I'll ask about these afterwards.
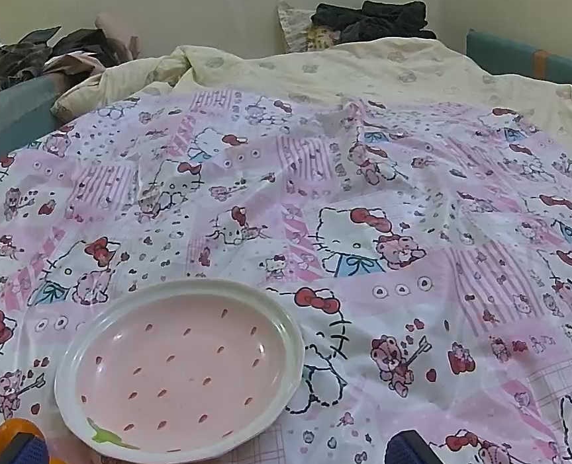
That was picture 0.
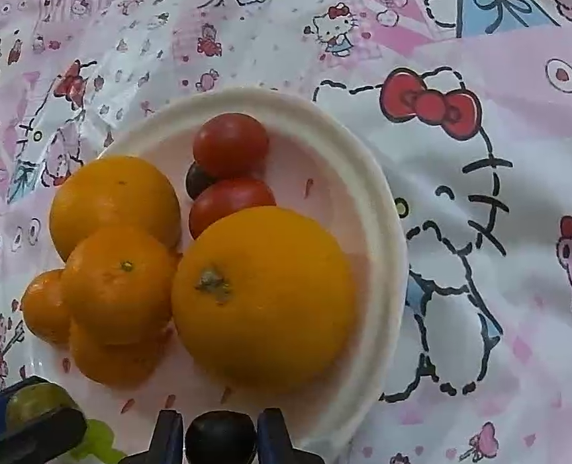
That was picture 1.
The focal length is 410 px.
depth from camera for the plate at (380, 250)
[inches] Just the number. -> 5.2
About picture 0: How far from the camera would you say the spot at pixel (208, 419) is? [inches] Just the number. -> 10.7
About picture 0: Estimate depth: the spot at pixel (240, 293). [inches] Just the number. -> 14.6
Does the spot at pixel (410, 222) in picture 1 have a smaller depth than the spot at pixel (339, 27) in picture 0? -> Yes
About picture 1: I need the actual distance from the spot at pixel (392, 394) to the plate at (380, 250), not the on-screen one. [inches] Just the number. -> 1.9
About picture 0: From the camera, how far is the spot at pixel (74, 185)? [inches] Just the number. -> 22.6
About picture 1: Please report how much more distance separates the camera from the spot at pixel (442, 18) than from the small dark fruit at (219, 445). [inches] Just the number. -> 2.4
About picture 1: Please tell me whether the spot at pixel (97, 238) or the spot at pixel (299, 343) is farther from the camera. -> spot at pixel (97, 238)
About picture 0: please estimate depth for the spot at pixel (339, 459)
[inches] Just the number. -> 9.1
